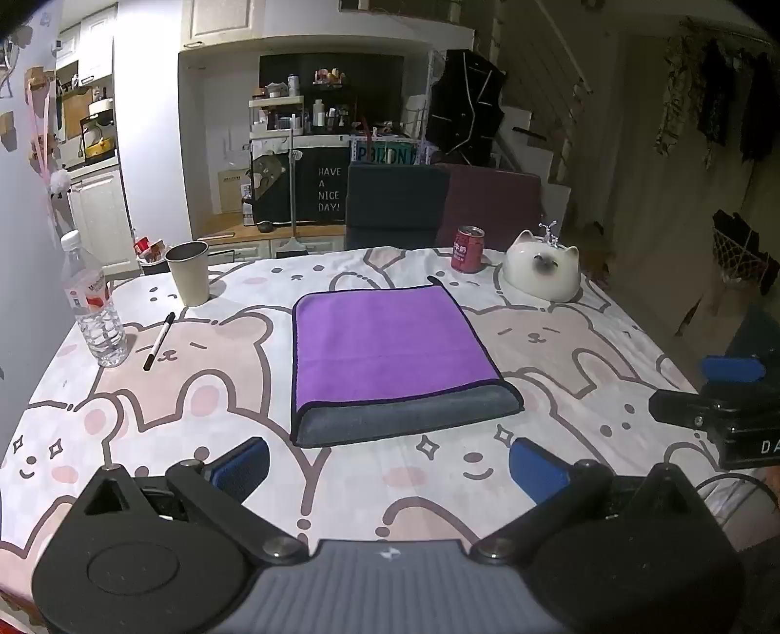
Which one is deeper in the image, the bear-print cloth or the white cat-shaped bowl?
white cat-shaped bowl

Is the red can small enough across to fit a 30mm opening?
Nope.

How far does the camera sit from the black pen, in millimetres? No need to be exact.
512

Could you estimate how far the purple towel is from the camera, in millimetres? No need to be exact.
555

